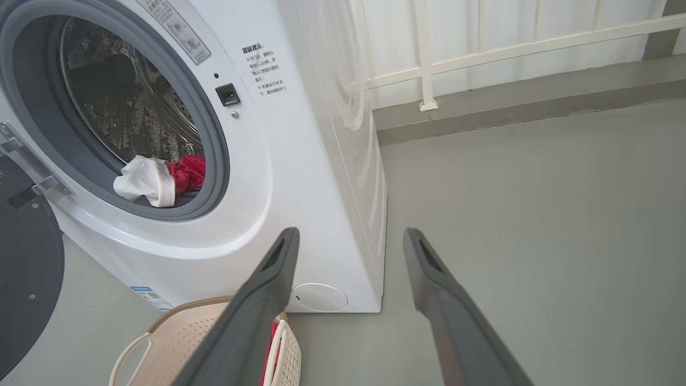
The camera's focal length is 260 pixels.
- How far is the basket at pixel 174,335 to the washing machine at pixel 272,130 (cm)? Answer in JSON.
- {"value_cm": 49.1}
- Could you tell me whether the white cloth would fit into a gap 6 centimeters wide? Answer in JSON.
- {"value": false}
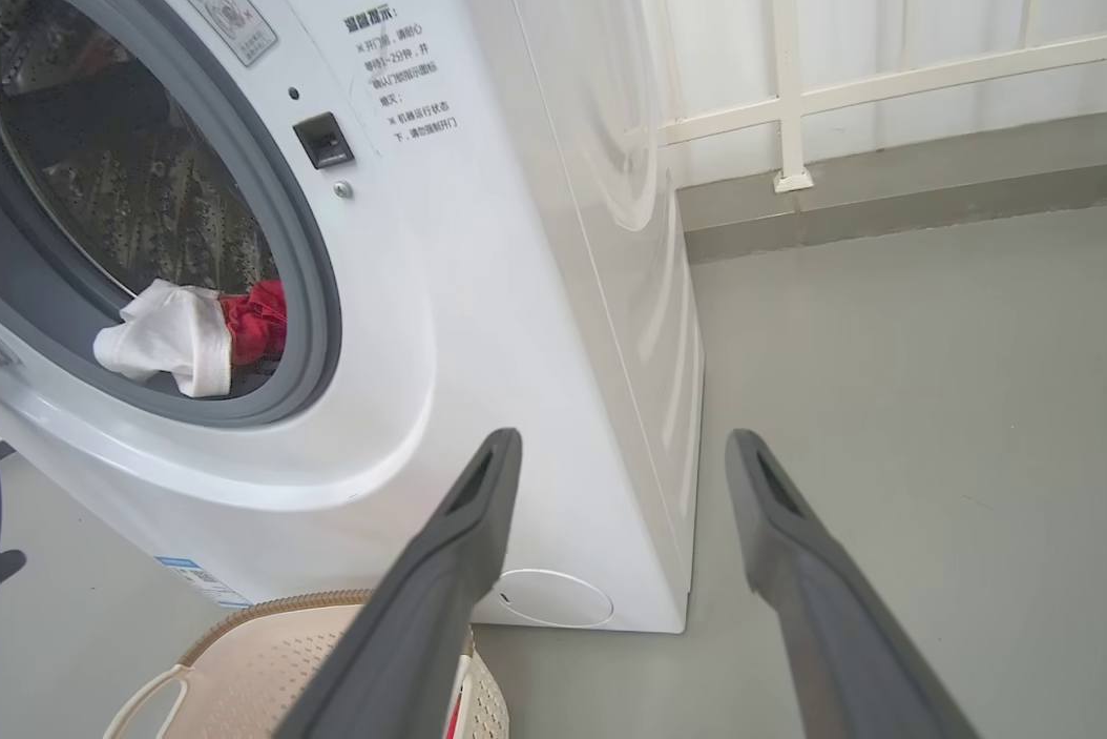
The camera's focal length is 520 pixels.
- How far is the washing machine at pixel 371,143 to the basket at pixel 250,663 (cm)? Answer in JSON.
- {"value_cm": 50.5}
